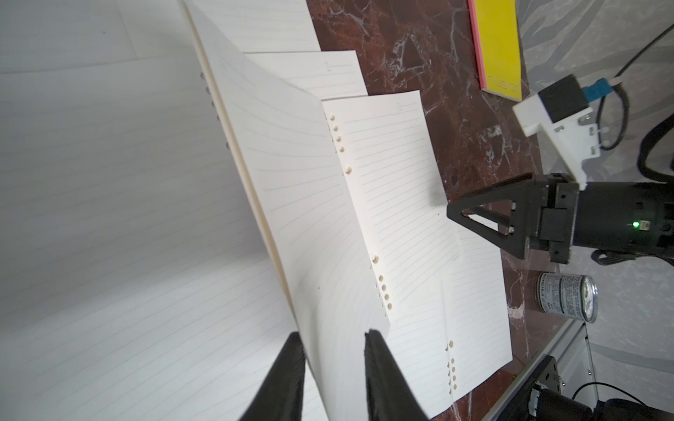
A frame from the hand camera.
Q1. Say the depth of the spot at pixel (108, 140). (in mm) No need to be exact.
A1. around 143 mm

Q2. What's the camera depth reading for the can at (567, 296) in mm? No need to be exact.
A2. around 403 mm

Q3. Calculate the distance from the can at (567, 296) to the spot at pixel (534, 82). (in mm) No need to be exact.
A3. around 464 mm

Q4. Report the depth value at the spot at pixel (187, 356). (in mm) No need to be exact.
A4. around 153 mm

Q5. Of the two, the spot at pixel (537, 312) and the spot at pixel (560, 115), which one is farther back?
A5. the spot at pixel (537, 312)

